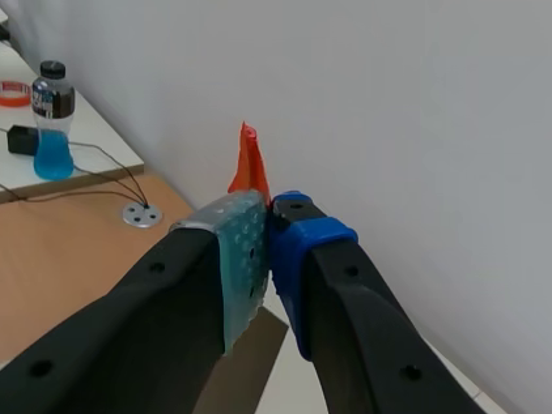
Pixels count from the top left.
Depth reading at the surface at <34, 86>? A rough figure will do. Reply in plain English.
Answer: Around 0.91 meters.
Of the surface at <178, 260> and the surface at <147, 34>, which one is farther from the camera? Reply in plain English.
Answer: The surface at <147, 34>, by depth.
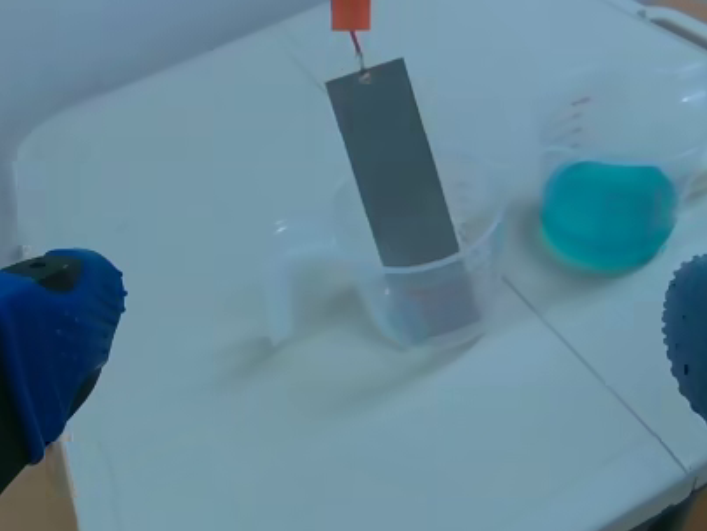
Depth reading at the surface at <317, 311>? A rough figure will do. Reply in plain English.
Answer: Around 0.42 meters.
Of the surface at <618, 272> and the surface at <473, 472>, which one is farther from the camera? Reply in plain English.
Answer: The surface at <618, 272>, by depth.
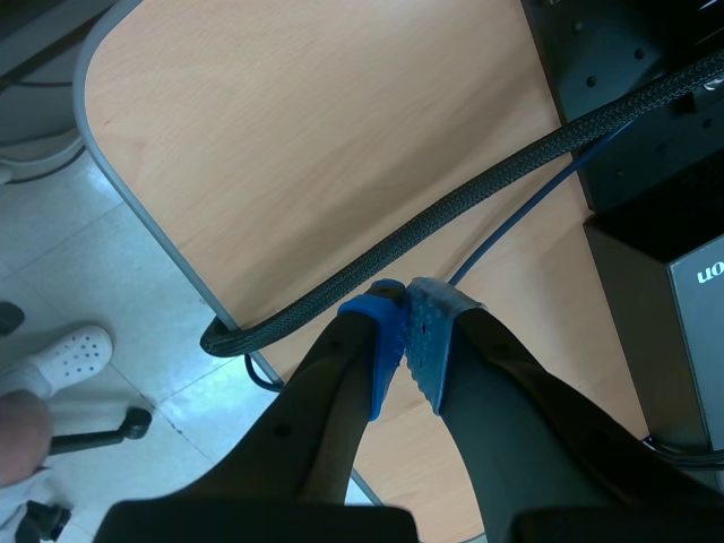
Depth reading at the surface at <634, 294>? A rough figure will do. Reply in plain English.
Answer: Around 0.27 meters.
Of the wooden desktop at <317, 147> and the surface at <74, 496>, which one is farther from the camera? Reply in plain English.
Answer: The surface at <74, 496>, by depth.
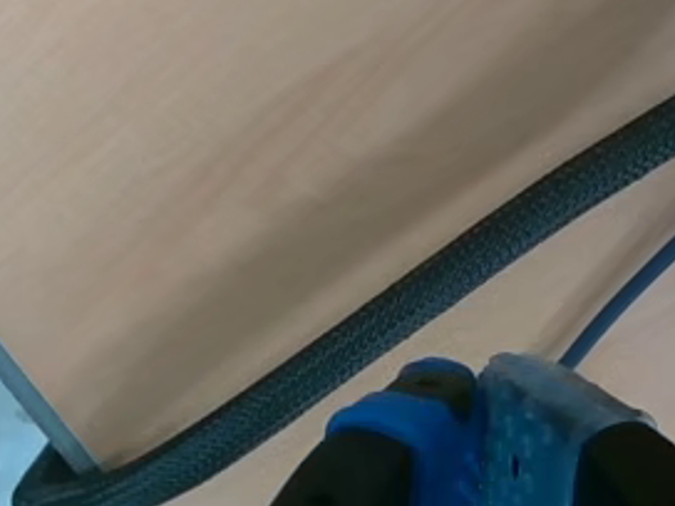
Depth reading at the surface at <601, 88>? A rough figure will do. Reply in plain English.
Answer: Around 0.27 meters.
